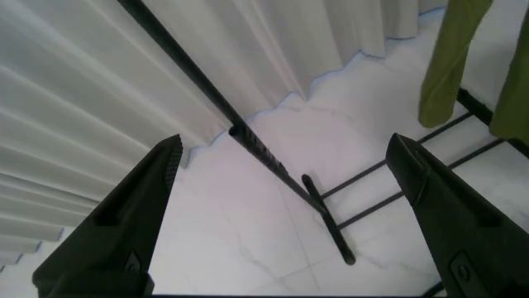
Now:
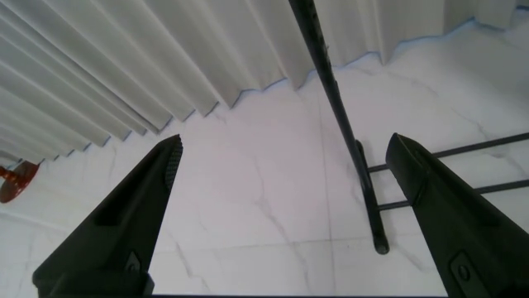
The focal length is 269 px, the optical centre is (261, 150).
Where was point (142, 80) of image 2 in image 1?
[91, 170]
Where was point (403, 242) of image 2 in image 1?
[365, 250]
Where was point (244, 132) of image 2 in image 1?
[204, 188]
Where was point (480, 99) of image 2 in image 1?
[383, 117]
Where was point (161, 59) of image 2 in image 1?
[107, 147]
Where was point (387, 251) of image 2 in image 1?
[354, 261]
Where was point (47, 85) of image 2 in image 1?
out of view
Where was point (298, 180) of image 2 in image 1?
[267, 221]
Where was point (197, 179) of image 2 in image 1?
[175, 245]
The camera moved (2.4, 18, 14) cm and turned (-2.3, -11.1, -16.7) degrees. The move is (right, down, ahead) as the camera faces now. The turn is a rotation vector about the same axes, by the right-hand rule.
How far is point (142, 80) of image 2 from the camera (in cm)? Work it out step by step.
Match in image 1: (91, 170)
Lens distortion: small
With the camera's turn undone = (91, 170) rotated by (2.3, 11.1, 16.7) degrees = (159, 120)
Parallax in y = 120 − 80 = 40 px
Pixels from centre = 120 − 150 = -30 px
Depth = (focal length × move down − pixels from centre × move ahead) ÷ parallax = (269 × 18 − (-30) × 14) ÷ 40 = (4842 − (-420)) ÷ 40 = 5262 ÷ 40 = 131.6 cm
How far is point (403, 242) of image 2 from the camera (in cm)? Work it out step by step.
Match in image 1: (365, 250)
Lens distortion: small
With the camera's turn undone = (365, 250) rotated by (2.3, 11.1, 16.7) degrees = (392, 281)
Parallax in y = 281 − 242 = 39 px
Pixels from centre = 281 − 150 = 131 px
Depth = (focal length × move down − pixels from centre × move ahead) ÷ parallax = (269 × 18 − 131 × 14) ÷ 39 = (4842 − 1834) ÷ 39 = 3008 ÷ 39 = 77.1 cm
